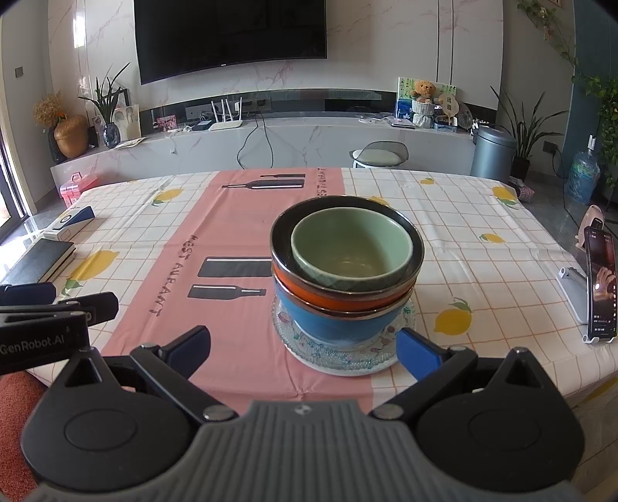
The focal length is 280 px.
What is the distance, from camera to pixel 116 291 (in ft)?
1.144

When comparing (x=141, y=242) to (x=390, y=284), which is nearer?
(x=390, y=284)

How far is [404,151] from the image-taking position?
1.224 m

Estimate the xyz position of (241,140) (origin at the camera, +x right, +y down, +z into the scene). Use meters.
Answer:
(-0.356, -0.686, 1.531)

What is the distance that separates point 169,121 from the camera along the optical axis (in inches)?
66.17

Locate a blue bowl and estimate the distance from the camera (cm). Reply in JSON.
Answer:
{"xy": [332, 326], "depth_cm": 21.3}

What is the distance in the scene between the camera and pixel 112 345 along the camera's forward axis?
27.5 centimetres

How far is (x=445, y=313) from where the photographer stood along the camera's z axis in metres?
0.304

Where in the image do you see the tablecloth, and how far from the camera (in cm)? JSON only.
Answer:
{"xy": [483, 216], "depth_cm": 47.7}

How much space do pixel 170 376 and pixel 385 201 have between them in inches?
19.89

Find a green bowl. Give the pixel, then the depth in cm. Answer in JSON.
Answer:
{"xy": [350, 247], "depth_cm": 26.7}

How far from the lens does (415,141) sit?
1.462 m

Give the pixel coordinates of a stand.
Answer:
(575,297)

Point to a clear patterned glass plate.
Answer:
(340, 357)

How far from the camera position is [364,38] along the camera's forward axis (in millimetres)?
1310

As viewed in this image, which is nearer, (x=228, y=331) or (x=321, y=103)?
(x=228, y=331)

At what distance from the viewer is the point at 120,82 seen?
145.3cm

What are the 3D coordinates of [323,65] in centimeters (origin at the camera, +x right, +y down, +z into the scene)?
(11.8, -116.1, 144.1)

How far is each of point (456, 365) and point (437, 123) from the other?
180.7 centimetres

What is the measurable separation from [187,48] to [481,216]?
70.23 inches

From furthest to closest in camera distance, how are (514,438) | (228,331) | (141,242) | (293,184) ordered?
(293,184)
(141,242)
(228,331)
(514,438)

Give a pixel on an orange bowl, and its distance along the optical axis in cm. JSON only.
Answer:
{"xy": [328, 295], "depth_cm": 19.3}

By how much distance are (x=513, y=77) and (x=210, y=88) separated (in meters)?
2.054
